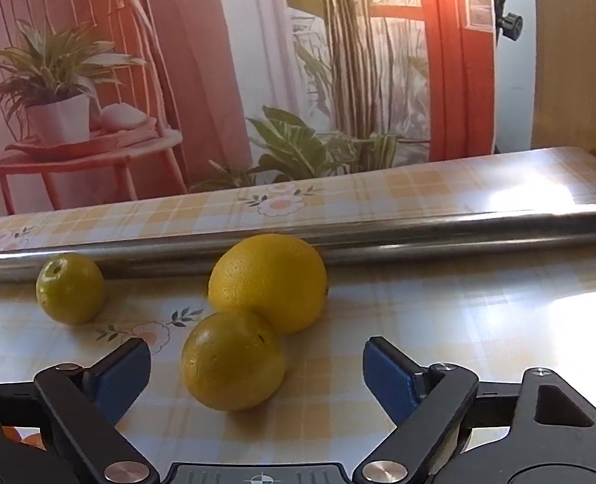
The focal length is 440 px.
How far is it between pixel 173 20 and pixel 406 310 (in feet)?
1.801

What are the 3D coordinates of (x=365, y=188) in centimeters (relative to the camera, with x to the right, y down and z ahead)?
(5.8, -4.5, 36.9)

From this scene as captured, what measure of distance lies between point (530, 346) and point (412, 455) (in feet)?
0.573

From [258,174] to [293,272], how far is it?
52.4cm

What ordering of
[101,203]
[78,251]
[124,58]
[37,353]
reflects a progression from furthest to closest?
[101,203], [124,58], [78,251], [37,353]

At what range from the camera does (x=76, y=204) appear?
768 mm

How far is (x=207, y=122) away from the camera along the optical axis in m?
0.669

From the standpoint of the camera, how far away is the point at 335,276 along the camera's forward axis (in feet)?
0.885

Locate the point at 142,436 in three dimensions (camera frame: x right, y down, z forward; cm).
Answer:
(-7.4, 9.5, 18.8)

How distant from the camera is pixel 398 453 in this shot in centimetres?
6.4

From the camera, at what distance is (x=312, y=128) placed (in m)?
0.651

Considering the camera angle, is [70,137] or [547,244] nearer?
[547,244]

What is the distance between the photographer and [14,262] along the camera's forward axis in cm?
29.4

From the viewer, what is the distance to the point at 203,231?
34.3 centimetres

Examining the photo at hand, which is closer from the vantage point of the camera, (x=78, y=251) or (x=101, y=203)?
(x=78, y=251)

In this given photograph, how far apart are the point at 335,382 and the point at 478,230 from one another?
13.1 cm

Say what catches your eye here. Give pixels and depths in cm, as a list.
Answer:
- green apple [70, 287]: 24.3 cm
- large lemon [268, 282]: 20.7 cm
- smaller yellow fruit [233, 360]: 17.6 cm

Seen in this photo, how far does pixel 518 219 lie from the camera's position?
0.254 m
